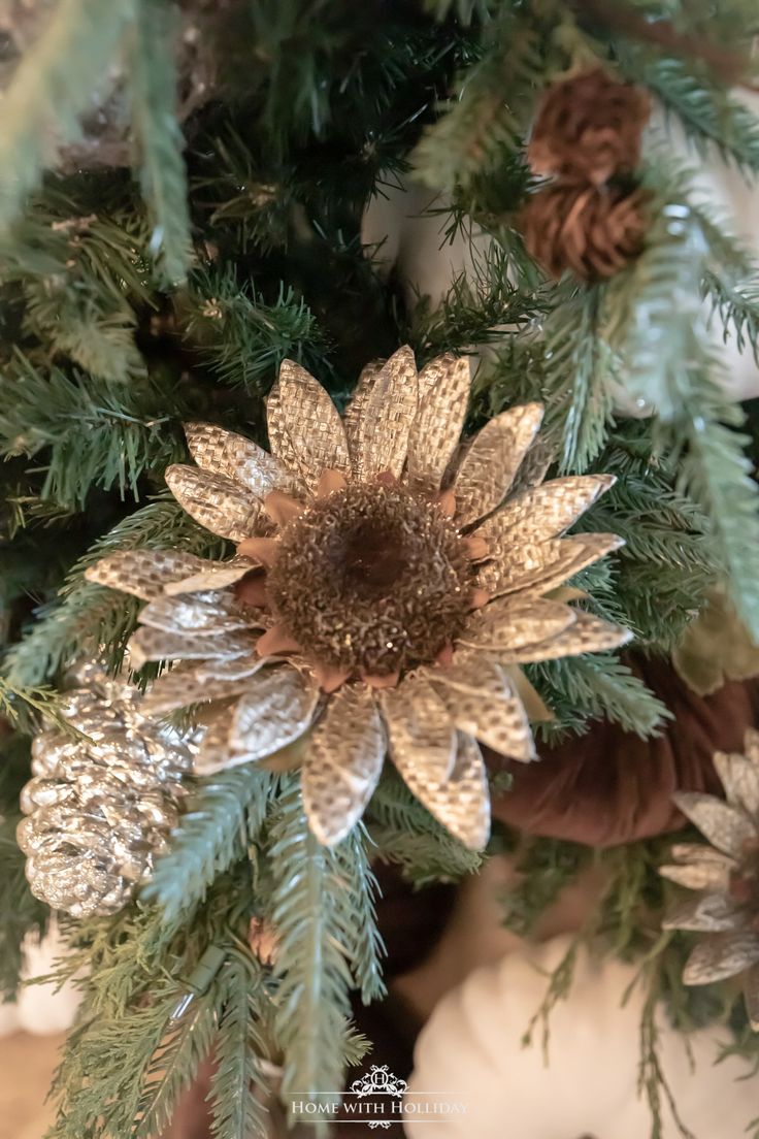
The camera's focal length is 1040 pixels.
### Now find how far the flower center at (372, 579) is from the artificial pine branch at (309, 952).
~11 centimetres.

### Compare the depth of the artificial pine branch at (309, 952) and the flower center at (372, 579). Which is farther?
The flower center.

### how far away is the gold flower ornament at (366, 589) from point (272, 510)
~5 centimetres.

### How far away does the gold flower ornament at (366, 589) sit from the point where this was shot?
~31 centimetres.

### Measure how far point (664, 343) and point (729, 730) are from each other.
~24 centimetres.

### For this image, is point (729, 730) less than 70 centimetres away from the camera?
Yes.

